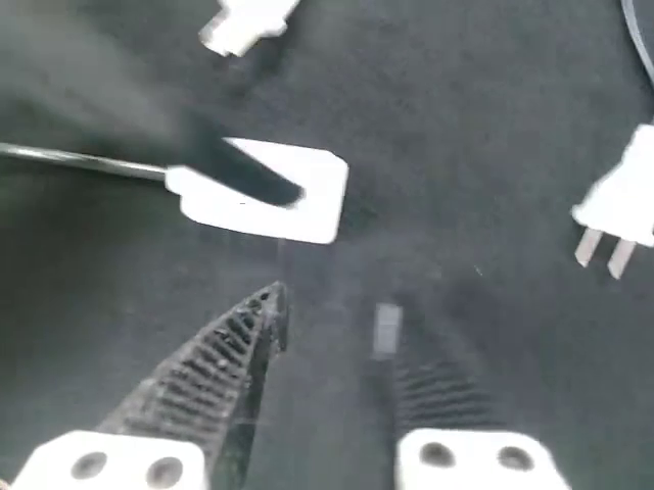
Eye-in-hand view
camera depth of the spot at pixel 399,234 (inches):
7
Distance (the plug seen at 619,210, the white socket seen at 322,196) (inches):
4
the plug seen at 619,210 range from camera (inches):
6
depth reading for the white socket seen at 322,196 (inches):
6
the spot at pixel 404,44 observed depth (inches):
7
